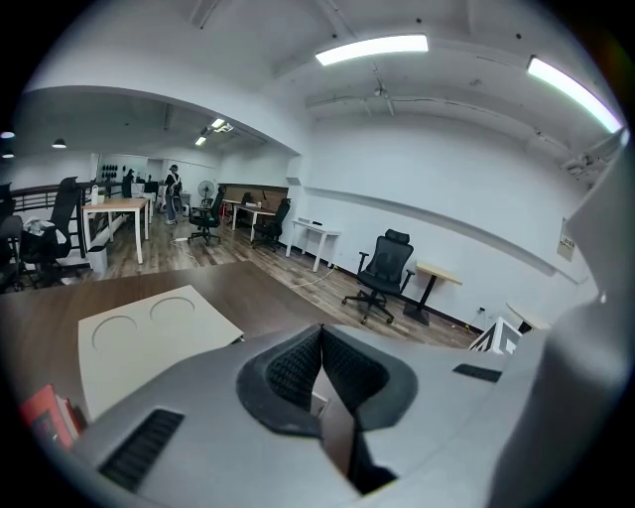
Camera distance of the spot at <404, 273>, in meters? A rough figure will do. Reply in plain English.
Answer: The depth of the spot at <404, 273> is 2.16 m.
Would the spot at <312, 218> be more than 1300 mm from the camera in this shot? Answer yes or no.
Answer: Yes
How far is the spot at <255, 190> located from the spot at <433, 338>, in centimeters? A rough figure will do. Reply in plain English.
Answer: The real-world distance between the spot at <255, 190> and the spot at <433, 338> is approximately 499 cm.
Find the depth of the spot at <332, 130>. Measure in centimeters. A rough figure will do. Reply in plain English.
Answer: The range from the camera to the spot at <332, 130> is 240 cm.
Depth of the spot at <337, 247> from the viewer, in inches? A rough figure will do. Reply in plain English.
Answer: The spot at <337, 247> has a depth from the camera of 109 in.
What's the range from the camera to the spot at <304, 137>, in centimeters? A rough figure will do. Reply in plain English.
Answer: From the lens, the spot at <304, 137> is about 250 cm away.
